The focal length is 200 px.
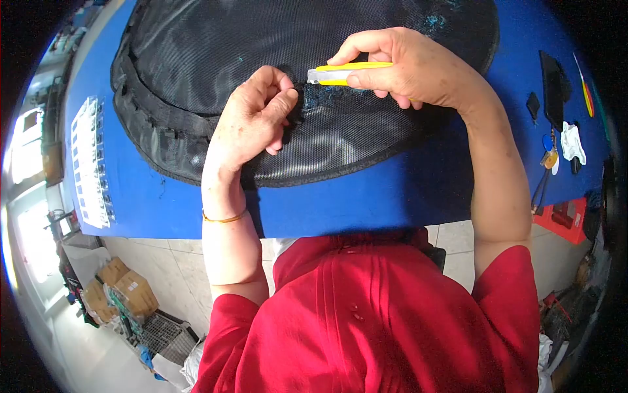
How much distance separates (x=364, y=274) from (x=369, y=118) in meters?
0.181

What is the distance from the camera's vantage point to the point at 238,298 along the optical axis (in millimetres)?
258

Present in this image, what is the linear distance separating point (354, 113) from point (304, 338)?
252 mm

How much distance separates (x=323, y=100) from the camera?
221 mm

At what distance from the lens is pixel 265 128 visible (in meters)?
0.181

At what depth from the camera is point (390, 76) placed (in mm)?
140

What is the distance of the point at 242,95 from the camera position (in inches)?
6.62

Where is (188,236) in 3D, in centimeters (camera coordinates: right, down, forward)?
(-24.1, 6.1, 33.4)

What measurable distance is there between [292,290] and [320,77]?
0.802 ft

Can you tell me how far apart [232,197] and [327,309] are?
0.548 ft

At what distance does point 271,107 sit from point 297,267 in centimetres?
27.7

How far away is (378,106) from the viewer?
21.4 centimetres

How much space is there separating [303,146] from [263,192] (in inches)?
3.43

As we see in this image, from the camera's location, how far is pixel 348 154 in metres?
0.239

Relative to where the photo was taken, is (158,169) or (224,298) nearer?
(224,298)

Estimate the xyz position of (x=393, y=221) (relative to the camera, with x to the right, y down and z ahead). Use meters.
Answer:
(0.113, 0.023, 0.261)

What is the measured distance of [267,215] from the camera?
0.290 meters

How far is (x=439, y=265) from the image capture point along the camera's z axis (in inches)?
14.62

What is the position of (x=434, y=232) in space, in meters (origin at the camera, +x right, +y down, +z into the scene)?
(0.670, 0.149, 0.931)
